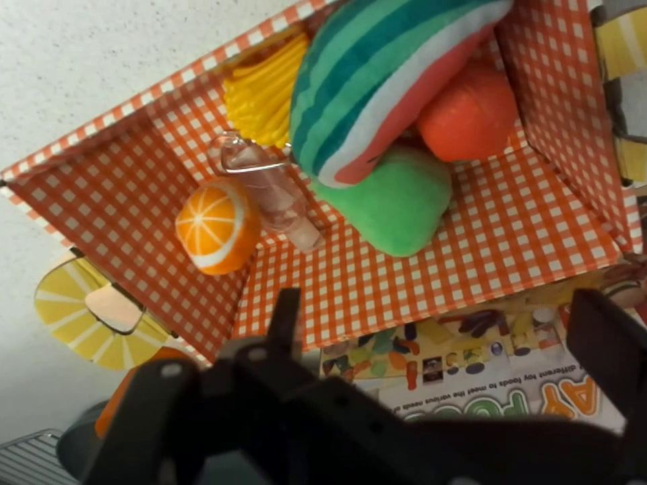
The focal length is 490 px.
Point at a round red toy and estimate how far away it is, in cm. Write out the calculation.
Location: (472, 114)
Edges: (438, 157), (508, 83)
Size in pixels = sqrt((508 - 438)^2 + (157 - 83)^2) = 102 px
Physical size: about 5.0 cm
Depth = focal length * physical size / size in pixels = 490 * 5.0 / 102 = 24.0 cm
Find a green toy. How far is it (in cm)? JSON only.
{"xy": [405, 203], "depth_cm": 27.3}
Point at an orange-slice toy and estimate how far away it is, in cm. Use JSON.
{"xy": [218, 225], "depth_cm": 29.6}
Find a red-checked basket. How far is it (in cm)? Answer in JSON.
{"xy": [482, 221], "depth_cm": 29.5}
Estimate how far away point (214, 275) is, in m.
0.342
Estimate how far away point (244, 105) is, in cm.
28.0
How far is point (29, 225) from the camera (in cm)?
39.2
